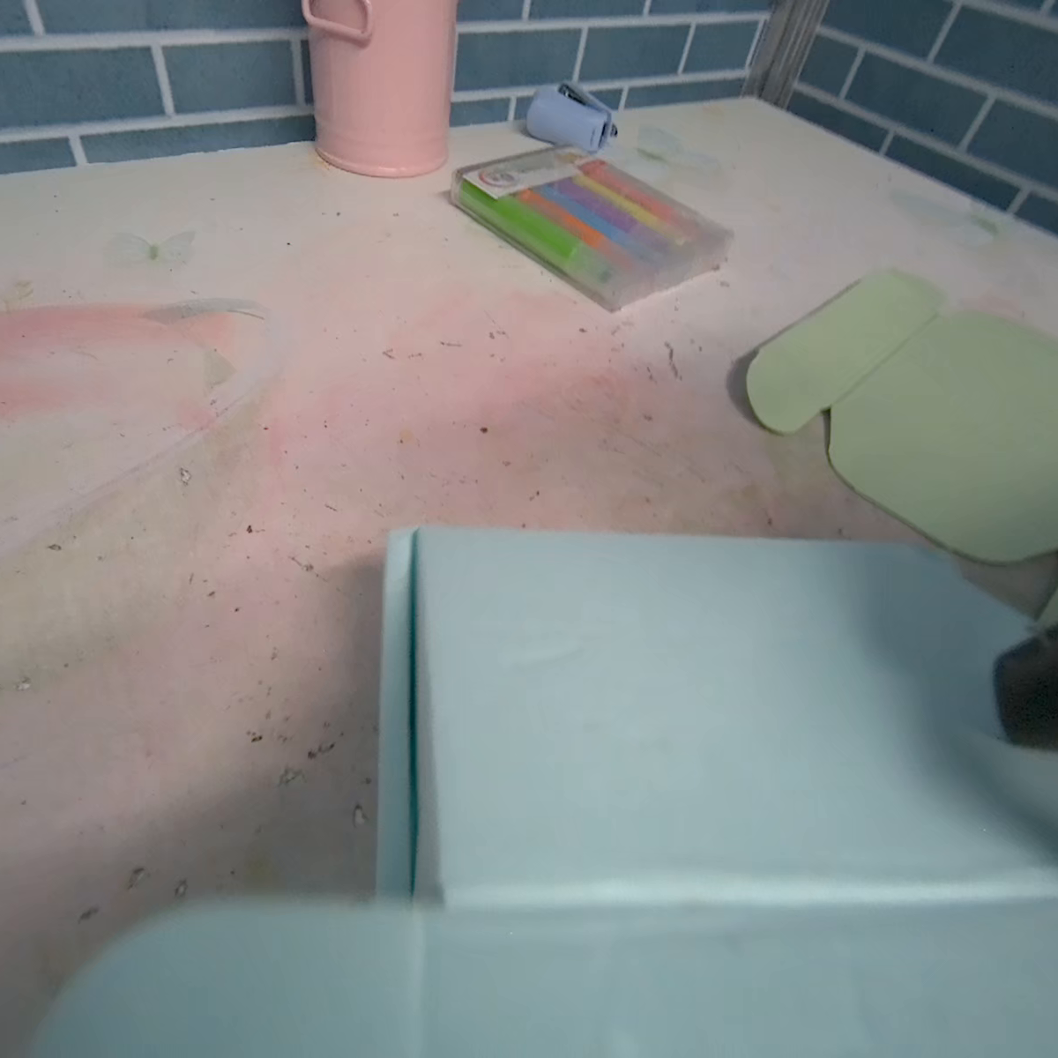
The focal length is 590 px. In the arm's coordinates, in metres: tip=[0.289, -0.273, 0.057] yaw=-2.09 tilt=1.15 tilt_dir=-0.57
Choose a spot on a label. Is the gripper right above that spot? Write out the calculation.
Label: at (502, 178)
Spot straight below the gripper: (417, 977)
Offset right in the image ≈ 0.042 m
Offset up in the image ≈ 0.387 m
Image right, in the arm's axes = (cos(yaw), sin(yaw)) = (cos(-2.09), sin(-2.09)) = (-0.496, -0.868)
Image up, in the arm's axes = (-sin(yaw), cos(yaw)) = (0.868, -0.496)
Move = offset right × image right + offset up × image up = 0.042 × (-0.496, -0.868) + 0.387 × (0.868, -0.496) = (0.315, -0.228) m
New position = tip + move = (0.289, -0.273) + (0.315, -0.228) = (0.604, -0.501) m
Distance to move = √(0.315² + (-0.228)²) = 0.389 m
Lined up (within 0.02 m)? 0.389 ≥ 0.02, so no
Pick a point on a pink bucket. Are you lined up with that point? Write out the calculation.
Pink bucket: at (384, 46)
Spot straight below the gripper: (417, 977)
Offset right in the image ≈ -0.033 m
Offset up in the image ≈ 0.426 m
Image right, in the arm's axes = (cos(yaw), sin(yaw)) = (cos(-2.09), sin(-2.09)) = (-0.496, -0.868)
Image up, in the arm's axes = (-sin(yaw), cos(yaw)) = (0.868, -0.496)
Move = offset right × image right + offset up × image up = -0.033 × (-0.496, -0.868) + 0.426 × (0.868, -0.496) = (0.386, -0.183) m
New position = tip + move = (0.289, -0.273) + (0.386, -0.183) = (0.675, -0.456) m
Distance to move = √(0.386² + (-0.183)²) = 0.427 m
Lined up (within 0.02 m)? 0.427 ≥ 0.02, so no
